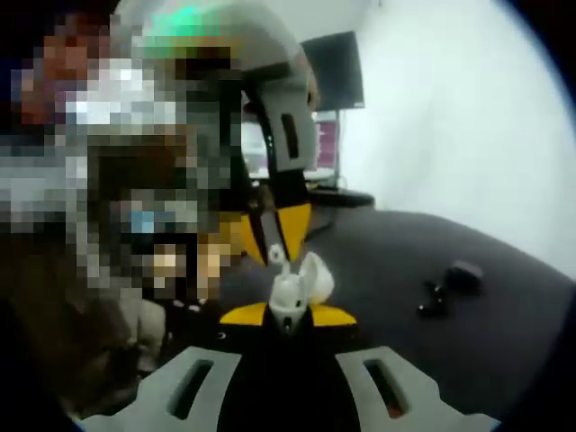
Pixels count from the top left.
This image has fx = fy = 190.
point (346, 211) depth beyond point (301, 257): 15.3 inches
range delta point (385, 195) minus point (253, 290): 33.9 inches
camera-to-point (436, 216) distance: 24.3 inches
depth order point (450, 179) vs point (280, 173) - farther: point (450, 179)
